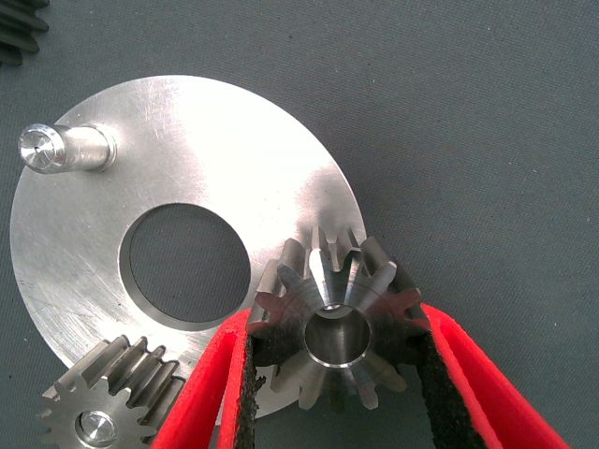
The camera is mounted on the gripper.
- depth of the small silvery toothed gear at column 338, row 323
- 3.6 inches.
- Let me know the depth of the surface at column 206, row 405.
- 2.9 inches.
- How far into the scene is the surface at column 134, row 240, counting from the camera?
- 5.6 inches.
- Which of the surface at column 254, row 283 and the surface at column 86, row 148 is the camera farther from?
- The surface at column 254, row 283.
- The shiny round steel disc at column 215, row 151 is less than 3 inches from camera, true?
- Nope.
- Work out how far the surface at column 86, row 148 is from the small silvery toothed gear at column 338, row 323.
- 3.8 inches.
